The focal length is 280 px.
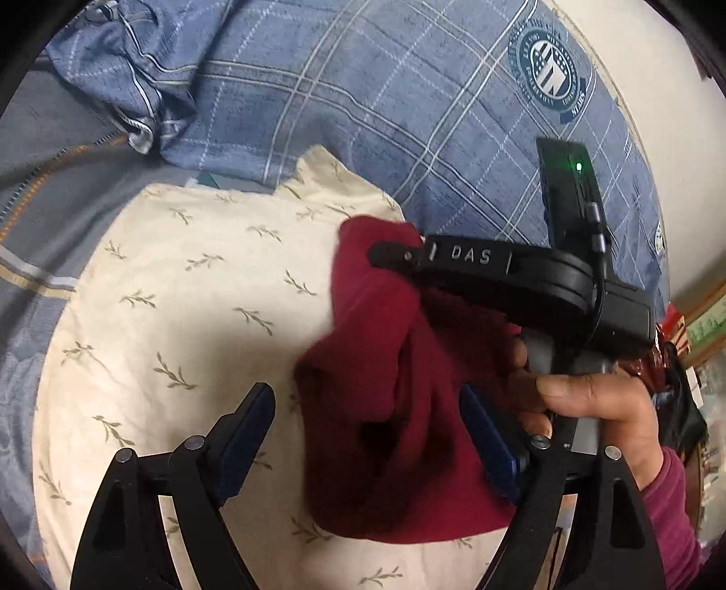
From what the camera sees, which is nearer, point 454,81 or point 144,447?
point 144,447

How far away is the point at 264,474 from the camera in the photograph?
0.356 ft

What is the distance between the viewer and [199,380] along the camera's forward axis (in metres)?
0.118

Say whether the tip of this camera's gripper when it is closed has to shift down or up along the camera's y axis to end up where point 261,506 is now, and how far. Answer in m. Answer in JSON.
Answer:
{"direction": "down", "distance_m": 0.056}

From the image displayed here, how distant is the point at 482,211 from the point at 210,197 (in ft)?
0.975

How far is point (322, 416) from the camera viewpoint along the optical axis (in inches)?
5.27

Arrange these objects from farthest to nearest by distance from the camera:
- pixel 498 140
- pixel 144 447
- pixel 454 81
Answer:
1. pixel 498 140
2. pixel 454 81
3. pixel 144 447

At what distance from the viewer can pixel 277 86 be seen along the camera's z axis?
0.636 feet

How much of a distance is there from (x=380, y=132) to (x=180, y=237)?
0.206 meters

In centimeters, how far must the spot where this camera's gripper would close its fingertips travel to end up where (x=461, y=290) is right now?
6.2

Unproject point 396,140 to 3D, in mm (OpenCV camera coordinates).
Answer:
(32, -168, 249)

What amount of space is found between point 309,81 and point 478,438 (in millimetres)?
296

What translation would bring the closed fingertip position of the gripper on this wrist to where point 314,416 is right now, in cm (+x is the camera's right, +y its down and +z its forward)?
(-2.6, 2.1, 0.4)

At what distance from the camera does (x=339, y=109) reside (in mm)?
219

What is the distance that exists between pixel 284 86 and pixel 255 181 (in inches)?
4.11

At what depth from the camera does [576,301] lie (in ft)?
0.273

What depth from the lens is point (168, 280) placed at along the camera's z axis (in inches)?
5.38

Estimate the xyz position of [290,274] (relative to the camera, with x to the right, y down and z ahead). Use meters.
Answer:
(-0.051, -0.022, 0.187)

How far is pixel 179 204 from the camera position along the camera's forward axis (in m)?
0.173

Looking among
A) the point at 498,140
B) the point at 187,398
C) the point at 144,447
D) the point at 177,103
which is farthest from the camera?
the point at 498,140

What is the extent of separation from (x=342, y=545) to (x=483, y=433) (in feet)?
0.319

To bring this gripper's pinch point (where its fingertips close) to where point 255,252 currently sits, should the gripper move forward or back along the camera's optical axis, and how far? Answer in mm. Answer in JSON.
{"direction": "forward", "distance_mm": 49}

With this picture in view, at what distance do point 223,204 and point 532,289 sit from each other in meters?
0.216

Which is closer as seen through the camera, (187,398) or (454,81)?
(187,398)

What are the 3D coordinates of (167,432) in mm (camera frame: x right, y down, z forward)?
(-90, 57, 96)

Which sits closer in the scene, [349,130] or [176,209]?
[176,209]

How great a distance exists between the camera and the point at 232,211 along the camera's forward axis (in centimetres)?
19.1
